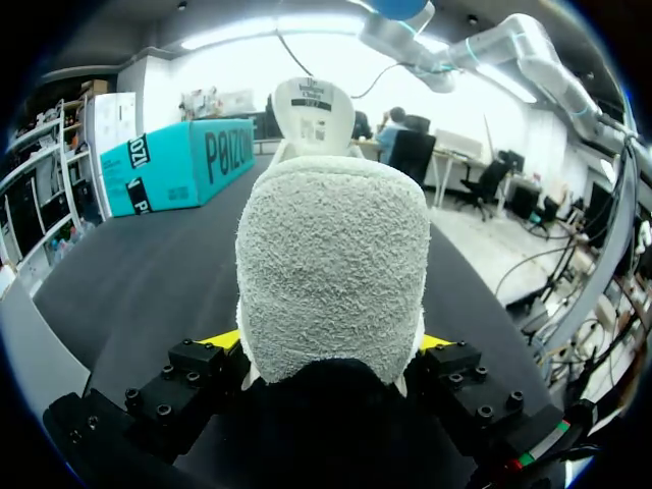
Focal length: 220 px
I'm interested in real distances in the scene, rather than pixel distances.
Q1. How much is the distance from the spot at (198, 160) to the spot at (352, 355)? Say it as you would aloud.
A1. thirty-nine centimetres

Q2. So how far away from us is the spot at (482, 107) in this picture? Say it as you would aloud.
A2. two hundred thirty-six centimetres

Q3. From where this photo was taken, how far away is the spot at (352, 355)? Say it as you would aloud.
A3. six centimetres

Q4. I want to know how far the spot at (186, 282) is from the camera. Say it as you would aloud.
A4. seventeen centimetres

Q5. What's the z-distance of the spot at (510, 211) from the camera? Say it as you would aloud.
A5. two hundred ninety-seven centimetres

